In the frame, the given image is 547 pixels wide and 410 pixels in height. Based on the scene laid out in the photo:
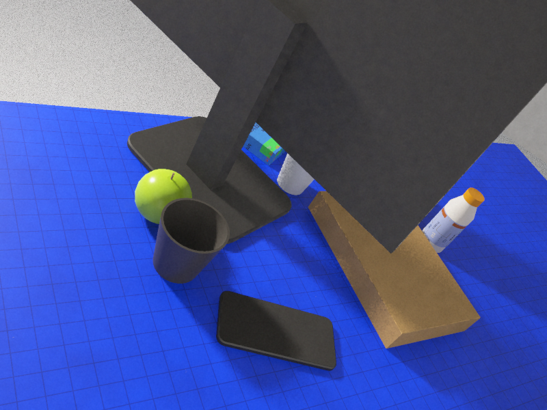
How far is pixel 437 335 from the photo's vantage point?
77.7cm

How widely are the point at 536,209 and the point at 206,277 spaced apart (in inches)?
32.98

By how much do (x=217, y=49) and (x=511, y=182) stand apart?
810 mm

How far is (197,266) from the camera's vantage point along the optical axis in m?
0.63

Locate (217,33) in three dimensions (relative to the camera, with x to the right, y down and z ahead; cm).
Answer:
(-7.3, -22.2, 71.4)

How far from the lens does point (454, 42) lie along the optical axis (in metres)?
0.53

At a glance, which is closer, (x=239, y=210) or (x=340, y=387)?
(x=340, y=387)

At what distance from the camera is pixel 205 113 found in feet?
8.36

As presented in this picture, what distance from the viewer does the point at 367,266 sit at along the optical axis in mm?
762

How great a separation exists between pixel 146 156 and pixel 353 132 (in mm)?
300

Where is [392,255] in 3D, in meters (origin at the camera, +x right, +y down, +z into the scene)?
(0.173, 0.073, 0.802)

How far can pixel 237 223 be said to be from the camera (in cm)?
75.2

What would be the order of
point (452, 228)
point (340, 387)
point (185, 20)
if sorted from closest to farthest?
point (340, 387) < point (185, 20) < point (452, 228)

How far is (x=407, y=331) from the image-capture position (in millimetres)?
707

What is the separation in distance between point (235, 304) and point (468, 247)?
50.8cm

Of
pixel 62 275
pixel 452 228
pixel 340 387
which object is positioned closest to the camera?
pixel 62 275

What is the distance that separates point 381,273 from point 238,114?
29.3cm

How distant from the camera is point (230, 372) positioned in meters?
0.60

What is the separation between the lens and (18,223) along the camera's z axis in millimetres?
615

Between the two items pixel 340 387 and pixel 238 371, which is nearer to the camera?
pixel 238 371

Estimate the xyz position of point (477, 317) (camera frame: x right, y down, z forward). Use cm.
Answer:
(29.2, 16.1, 78.9)

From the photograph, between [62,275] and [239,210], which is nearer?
[62,275]

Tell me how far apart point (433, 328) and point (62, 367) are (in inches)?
18.33
